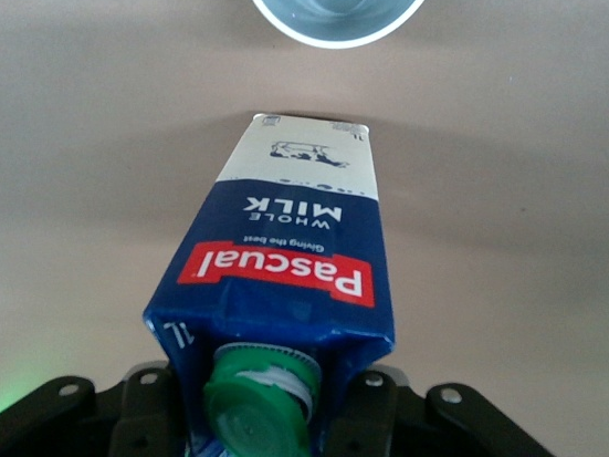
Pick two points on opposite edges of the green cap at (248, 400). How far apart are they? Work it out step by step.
Real size ≈ 3.0 cm
Opposite edges: (204, 394), (313, 409)
Size in the image = √((313 − 204)² + (409 − 394)²) = 110 px
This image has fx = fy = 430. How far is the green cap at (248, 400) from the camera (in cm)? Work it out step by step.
Depth = focal length × real size / size in the image = 430 × 3.0 / 110 = 11.7 cm
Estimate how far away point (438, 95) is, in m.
0.286
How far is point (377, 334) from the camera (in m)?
0.114
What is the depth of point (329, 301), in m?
0.123
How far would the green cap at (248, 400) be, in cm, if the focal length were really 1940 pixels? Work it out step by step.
Depth = focal length × real size / size in the image = 1940 × 3.0 / 110 = 52.9 cm
